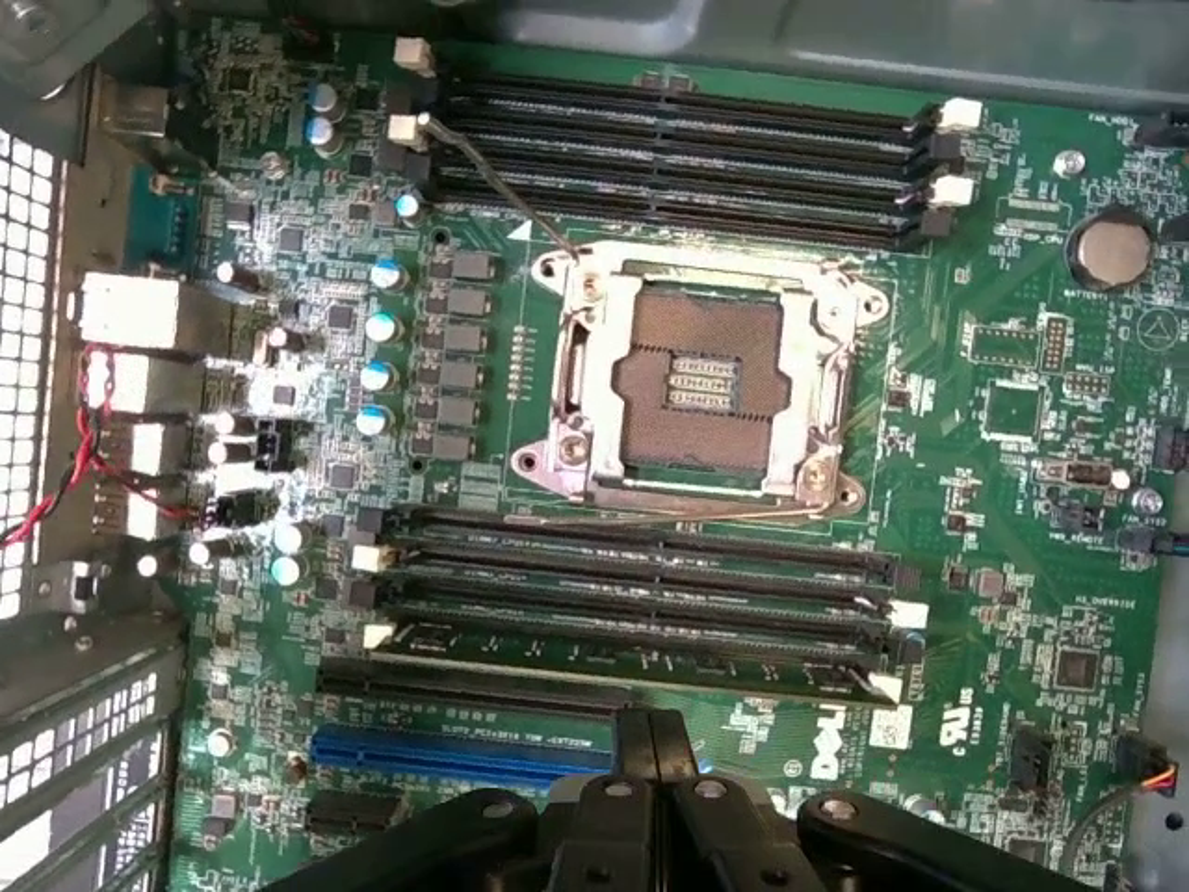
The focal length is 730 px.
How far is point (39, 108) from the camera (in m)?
0.169
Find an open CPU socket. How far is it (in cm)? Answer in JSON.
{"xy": [695, 383], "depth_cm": 21.6}
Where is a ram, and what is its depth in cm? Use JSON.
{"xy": [632, 662], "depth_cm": 19.9}
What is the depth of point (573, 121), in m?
0.209
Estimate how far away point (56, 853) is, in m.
0.174
